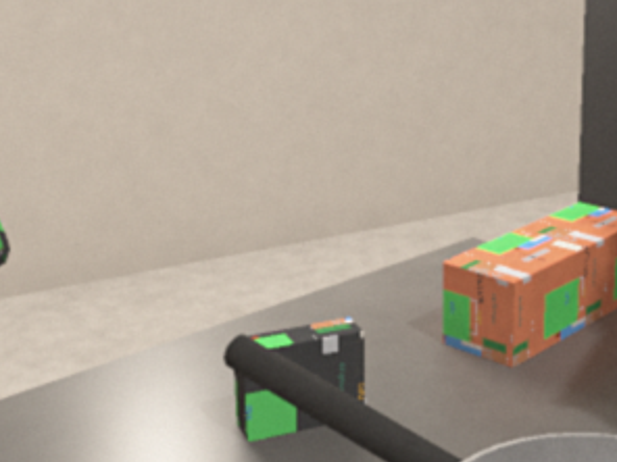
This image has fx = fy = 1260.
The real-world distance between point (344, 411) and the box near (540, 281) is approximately 13.3 in.
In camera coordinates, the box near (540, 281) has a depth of 39.3 in.
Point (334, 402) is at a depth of 28.2 in.
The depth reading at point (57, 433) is 36.4 in.
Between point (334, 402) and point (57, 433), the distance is 11.4 in.
